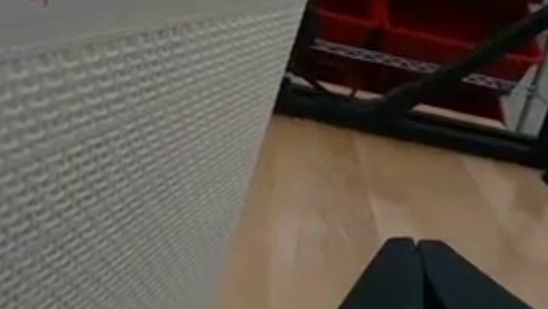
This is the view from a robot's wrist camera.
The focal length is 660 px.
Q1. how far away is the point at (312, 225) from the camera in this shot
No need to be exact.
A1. Approximately 0.50 m.

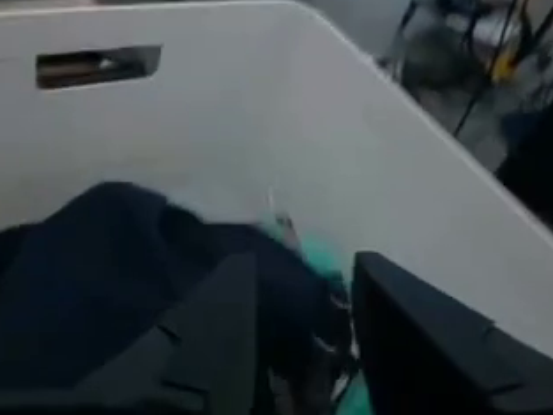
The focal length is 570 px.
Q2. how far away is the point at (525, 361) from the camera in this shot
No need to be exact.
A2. Approximately 0.07 m.

